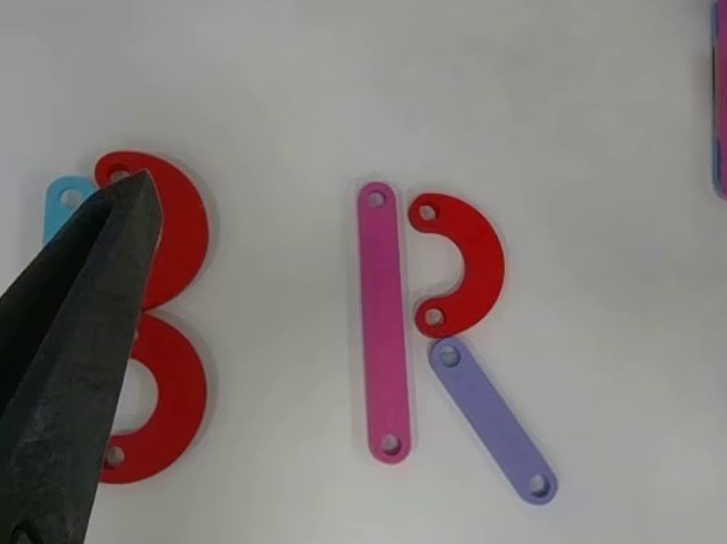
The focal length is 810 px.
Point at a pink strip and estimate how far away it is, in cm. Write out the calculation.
Pixel: (379, 202)
Edges: (376, 182), (390, 462)
Apparent size = sqrt((390 - 376)^2 + (462 - 182)^2) = 280 px
True size: about 13.0 cm
Distance from the camera = focal length * true size / apparent size = 810 * 13.0 / 280 = 37.6 cm
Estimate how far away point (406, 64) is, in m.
0.409
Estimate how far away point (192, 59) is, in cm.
38.7
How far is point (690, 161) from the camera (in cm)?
42.8
